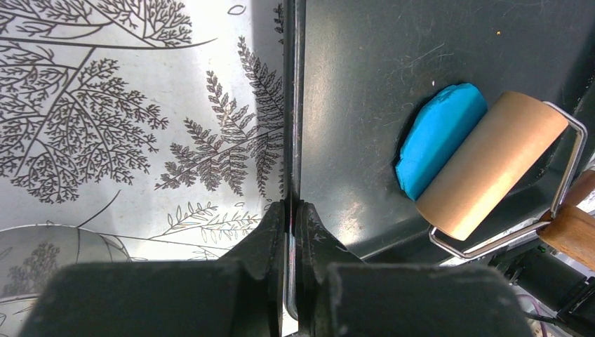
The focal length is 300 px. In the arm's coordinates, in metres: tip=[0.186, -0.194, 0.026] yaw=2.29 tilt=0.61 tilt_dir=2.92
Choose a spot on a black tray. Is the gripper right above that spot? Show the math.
Black tray: at (393, 48)
Going straight down, the gripper lands at: (278, 191)
Offset right in the image ≈ 0.066 m
Offset up in the image ≈ 0.069 m
Image right, in the arm's axes = (cos(yaw), sin(yaw)) = (cos(2.29), sin(2.29)) = (-0.659, 0.752)
Image up, in the arm's axes = (-sin(yaw), cos(yaw)) = (-0.752, -0.659)
Move = offset right × image right + offset up × image up = 0.066 × (-0.659, 0.752) + 0.069 × (-0.752, -0.659) = (-0.095, 0.004) m
New position = tip + move = (0.186, -0.194) + (-0.095, 0.004) = (0.091, -0.190) m
Distance to move = √((-0.095)² + 0.004²) = 0.095 m
Lined up (within 0.02 m)? 0.095 ≥ 0.02, so no
